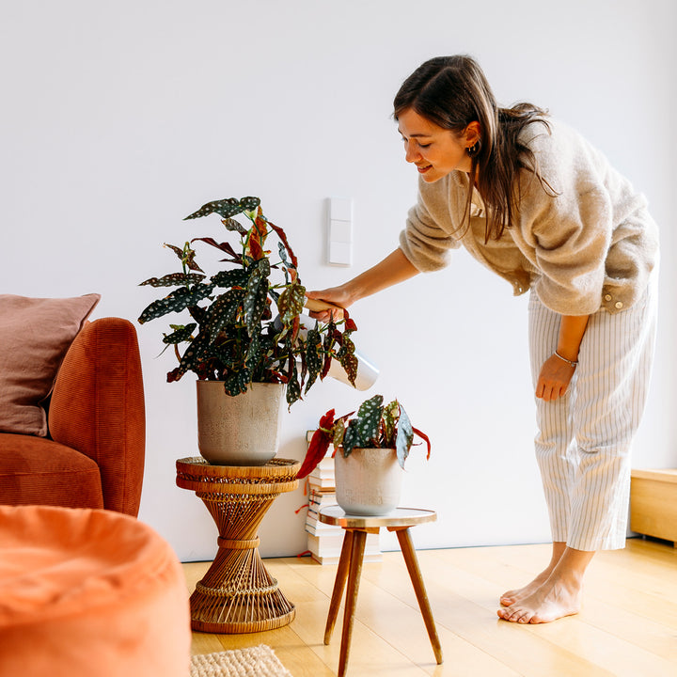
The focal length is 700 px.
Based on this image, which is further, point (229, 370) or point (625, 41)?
point (625, 41)

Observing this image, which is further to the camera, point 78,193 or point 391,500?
point 78,193

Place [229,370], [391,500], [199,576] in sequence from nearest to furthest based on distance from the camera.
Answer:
[391,500] < [229,370] < [199,576]

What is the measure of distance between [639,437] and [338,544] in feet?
4.45

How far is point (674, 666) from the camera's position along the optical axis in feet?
4.46

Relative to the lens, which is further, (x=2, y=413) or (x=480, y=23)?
(x=480, y=23)

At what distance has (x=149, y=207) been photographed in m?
2.16

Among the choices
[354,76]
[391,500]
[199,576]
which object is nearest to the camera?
[391,500]

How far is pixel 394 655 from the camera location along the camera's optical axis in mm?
1380

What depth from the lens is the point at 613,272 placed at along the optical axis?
1618 mm

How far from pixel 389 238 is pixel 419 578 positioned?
1377 mm

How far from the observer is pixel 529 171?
55.8 inches

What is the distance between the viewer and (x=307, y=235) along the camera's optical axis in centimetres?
232

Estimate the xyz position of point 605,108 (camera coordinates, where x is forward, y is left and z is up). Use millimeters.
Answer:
(2762, -1045, 901)

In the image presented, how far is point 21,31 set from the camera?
206cm

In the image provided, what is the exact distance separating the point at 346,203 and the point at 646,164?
4.33ft

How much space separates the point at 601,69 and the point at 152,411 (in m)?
2.13

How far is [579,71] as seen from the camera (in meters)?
2.72

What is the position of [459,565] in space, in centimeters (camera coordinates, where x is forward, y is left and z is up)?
(218, -37, -70)

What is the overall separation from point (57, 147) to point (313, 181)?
790mm

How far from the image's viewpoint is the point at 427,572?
2.08 m

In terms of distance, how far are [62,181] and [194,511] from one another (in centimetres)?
107

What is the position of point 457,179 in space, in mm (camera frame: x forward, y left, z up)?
(1589, -268, 359)
